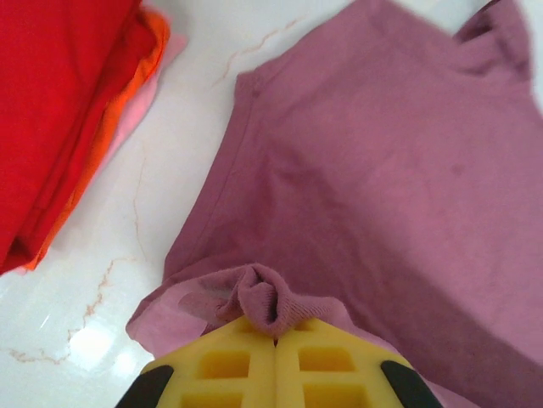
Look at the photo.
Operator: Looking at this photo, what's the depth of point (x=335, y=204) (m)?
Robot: 0.280 metres from the camera.
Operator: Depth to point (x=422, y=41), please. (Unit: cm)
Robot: It's roughly 29.6 centimetres from the lens.
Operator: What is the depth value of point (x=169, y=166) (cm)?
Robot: That's 26.2 centimetres.
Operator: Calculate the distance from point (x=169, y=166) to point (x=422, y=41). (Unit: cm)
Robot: It's about 24.7 centimetres.
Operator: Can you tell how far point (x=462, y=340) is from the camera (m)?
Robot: Roughly 0.290 metres from the viewpoint.
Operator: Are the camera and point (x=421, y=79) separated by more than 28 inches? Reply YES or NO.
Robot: NO.
